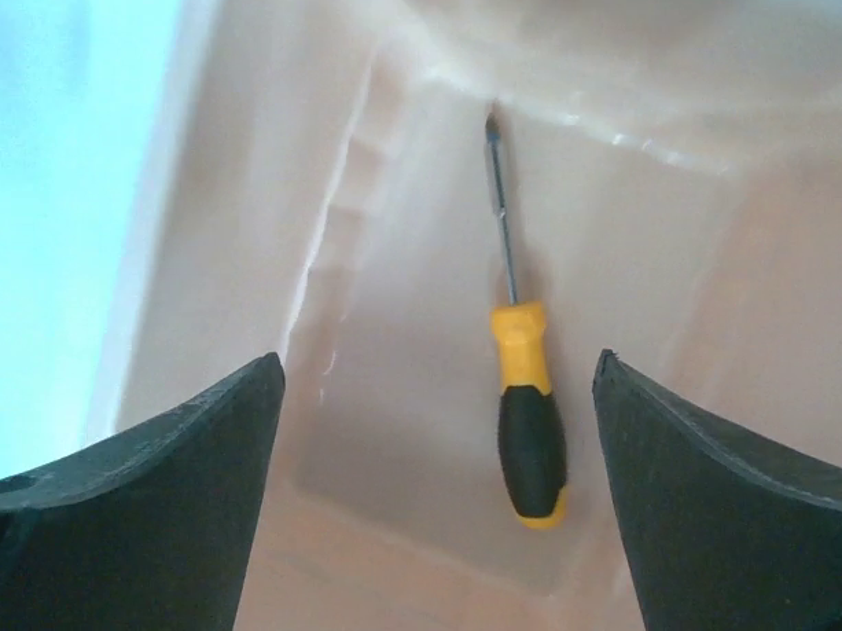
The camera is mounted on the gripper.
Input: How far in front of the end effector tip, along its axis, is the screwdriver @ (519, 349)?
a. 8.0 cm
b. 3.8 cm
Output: a
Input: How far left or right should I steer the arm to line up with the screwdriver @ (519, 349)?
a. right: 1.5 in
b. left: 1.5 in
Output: a
